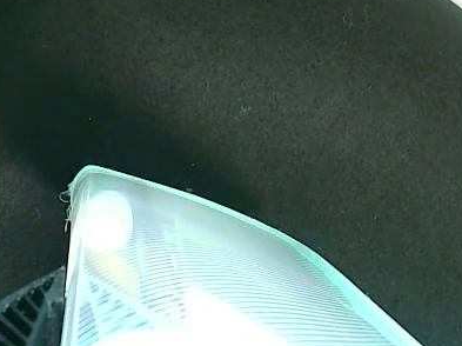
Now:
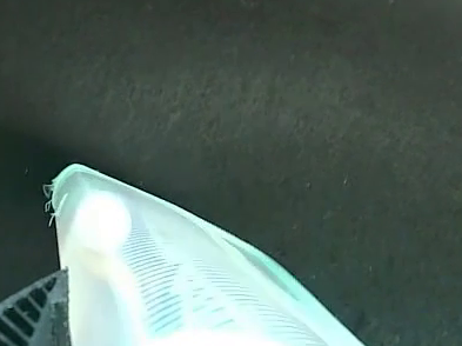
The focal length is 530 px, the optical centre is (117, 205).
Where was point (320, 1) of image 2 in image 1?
out of view
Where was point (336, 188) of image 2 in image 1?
out of view
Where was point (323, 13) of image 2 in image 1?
out of view
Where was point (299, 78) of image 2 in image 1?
out of view
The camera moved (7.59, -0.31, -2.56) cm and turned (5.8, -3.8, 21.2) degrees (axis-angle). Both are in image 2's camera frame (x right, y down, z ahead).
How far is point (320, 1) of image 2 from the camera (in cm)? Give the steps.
In image 1: out of view, so can't triangulate
Depth ≈ 23.9 cm
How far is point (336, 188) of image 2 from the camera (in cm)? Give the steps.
In image 1: out of view, so can't triangulate
Depth ≈ 24.1 cm
